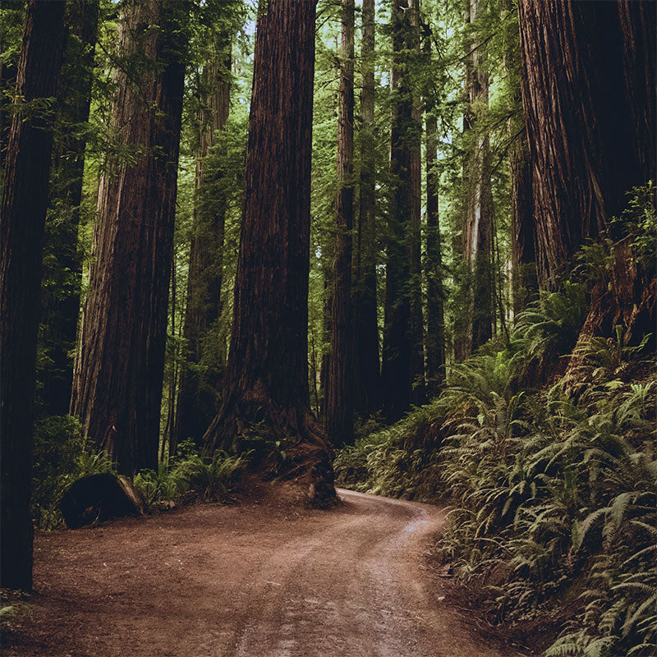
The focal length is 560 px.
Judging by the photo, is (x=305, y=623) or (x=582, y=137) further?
(x=582, y=137)

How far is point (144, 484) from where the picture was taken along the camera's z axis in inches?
293

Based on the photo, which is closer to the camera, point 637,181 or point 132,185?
point 637,181

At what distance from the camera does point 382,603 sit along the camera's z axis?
416 cm

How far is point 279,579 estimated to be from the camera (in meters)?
4.47

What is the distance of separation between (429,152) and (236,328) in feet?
52.8

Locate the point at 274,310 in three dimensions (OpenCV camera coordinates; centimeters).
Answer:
(-81, -28, 846)

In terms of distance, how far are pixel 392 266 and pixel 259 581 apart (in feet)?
48.4

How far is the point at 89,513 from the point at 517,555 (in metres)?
4.61

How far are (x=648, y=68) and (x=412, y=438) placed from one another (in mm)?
7534

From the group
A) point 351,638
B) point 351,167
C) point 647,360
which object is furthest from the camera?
point 351,167

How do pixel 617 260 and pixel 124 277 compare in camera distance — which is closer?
pixel 617 260

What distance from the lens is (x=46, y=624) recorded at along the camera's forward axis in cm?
322

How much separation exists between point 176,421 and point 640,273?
1206 centimetres

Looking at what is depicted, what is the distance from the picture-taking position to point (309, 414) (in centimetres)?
855

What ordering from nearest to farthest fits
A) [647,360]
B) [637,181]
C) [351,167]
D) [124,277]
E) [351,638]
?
[351,638] < [647,360] < [637,181] < [124,277] < [351,167]

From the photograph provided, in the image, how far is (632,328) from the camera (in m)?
5.79

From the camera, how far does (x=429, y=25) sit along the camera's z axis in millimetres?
20141

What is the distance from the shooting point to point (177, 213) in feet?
55.0

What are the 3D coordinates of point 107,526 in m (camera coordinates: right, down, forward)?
(-2.44, 2.18, 6.18)

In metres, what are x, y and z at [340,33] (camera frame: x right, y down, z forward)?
(0.42, -10.51, 19.91)

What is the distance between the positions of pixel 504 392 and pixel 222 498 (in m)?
3.94

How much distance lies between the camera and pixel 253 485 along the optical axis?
7695mm
